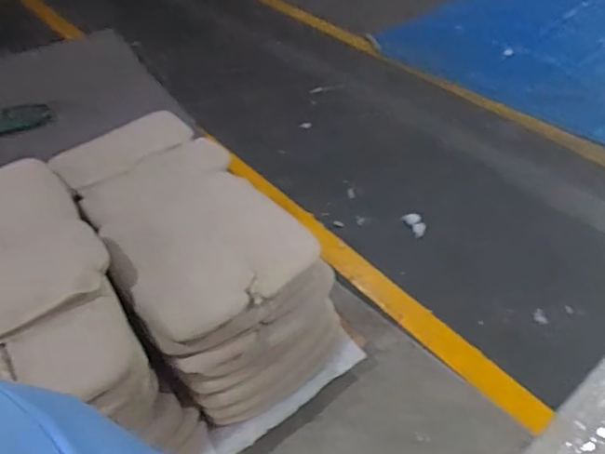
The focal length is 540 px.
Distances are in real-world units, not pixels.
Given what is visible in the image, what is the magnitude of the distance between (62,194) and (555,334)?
1538 millimetres

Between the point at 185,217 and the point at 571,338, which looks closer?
the point at 185,217

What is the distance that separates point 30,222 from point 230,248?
48.3 cm

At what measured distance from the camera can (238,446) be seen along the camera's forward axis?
137.4cm

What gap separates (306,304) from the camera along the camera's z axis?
137.9 centimetres

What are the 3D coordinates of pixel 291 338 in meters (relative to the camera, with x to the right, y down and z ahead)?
(-0.028, 0.287, 1.386)

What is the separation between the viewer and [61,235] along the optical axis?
1.244 m

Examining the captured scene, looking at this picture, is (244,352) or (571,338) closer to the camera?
(244,352)

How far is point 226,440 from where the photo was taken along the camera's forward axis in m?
1.371

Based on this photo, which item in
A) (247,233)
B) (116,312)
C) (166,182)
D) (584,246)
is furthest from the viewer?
(584,246)

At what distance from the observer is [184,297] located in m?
1.321

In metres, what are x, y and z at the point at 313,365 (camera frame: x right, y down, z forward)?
(0.030, 0.383, 1.486)

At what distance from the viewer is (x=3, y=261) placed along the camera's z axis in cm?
118.5

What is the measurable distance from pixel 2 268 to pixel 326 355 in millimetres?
847

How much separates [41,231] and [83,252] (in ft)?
0.468

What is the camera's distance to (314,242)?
1.304 meters

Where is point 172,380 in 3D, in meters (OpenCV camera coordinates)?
(-0.302, 0.359, 1.249)

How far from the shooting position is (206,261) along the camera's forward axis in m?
1.406

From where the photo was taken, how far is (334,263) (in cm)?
198.8

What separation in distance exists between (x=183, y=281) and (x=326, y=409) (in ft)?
1.916

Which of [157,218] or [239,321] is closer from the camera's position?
[239,321]

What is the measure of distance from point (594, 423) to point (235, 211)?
1.008 meters

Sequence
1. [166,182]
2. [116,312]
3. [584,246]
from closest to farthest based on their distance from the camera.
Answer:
1. [116,312]
2. [166,182]
3. [584,246]
